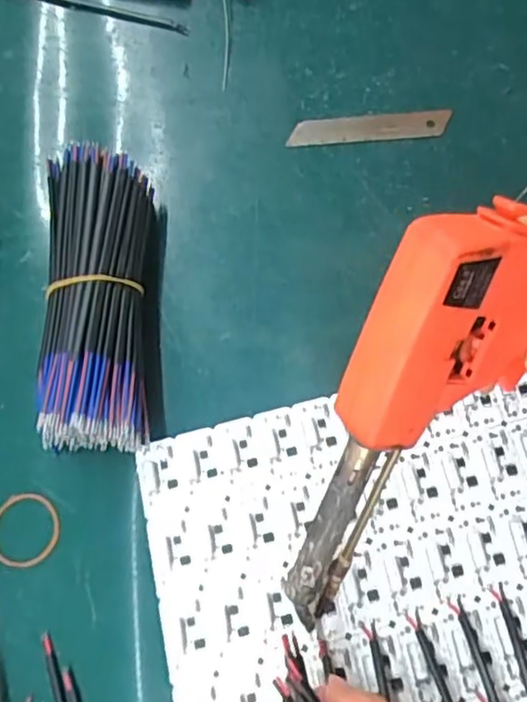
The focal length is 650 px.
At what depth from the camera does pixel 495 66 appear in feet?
1.231

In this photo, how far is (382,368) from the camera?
0.728 ft

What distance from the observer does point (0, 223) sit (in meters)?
0.374

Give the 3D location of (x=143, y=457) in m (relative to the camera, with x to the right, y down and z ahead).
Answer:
(-0.058, 0.051, 0.326)

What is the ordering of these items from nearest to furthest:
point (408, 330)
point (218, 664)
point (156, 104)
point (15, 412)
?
point (408, 330)
point (218, 664)
point (15, 412)
point (156, 104)

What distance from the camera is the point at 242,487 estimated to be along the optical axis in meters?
0.320

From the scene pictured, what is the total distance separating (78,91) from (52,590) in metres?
0.277

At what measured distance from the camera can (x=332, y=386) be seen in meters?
0.330

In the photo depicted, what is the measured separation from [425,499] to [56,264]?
0.213m

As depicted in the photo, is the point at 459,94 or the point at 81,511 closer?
the point at 81,511

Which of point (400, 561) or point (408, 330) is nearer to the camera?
point (408, 330)

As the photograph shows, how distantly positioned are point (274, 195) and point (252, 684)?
0.242 meters

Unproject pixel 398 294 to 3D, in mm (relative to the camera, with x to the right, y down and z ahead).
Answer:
(45, -19, 215)

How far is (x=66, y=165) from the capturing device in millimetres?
332

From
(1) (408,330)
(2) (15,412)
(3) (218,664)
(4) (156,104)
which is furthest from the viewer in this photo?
(4) (156,104)

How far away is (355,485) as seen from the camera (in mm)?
250

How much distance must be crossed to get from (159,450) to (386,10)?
0.976ft

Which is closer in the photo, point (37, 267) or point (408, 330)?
point (408, 330)

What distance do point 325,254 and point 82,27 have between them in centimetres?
22.1

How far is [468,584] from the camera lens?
29.8cm

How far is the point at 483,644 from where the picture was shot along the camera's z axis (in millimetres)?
292

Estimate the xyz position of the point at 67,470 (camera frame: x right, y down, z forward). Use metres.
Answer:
(-0.095, 0.058, 0.333)

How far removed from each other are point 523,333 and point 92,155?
0.754 ft
